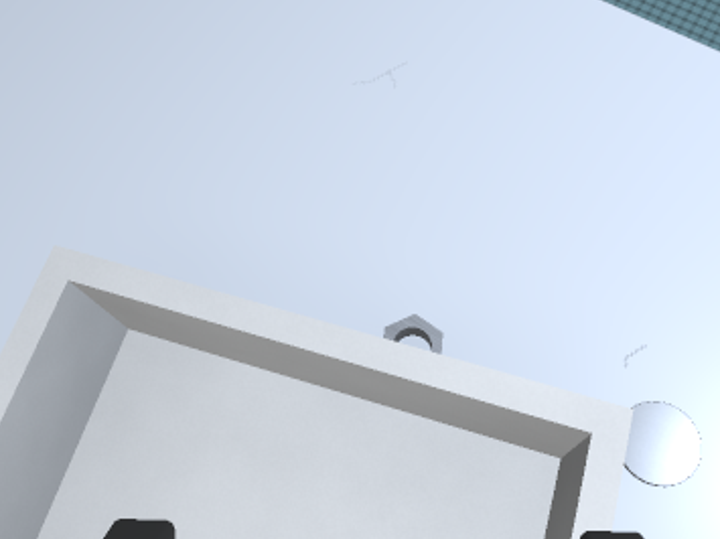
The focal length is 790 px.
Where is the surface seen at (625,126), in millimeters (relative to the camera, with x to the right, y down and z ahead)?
(83, -45, 243)

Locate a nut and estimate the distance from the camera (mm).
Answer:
(414, 329), 219 mm

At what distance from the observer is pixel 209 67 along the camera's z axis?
0.263 m

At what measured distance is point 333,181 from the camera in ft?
0.802

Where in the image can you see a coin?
(662, 444)

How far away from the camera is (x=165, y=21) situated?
0.890 ft

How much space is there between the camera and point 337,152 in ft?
0.813

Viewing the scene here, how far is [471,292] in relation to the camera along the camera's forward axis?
0.229 m

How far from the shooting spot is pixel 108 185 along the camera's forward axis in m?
0.250

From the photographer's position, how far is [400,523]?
8.10 inches

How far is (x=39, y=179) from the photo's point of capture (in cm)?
25.3
